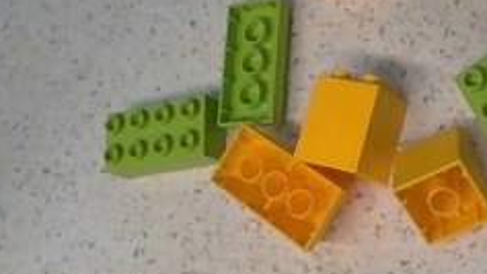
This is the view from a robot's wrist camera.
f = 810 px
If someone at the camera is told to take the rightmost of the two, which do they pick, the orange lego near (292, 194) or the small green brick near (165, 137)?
The orange lego.
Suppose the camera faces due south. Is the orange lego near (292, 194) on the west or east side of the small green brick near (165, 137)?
West.
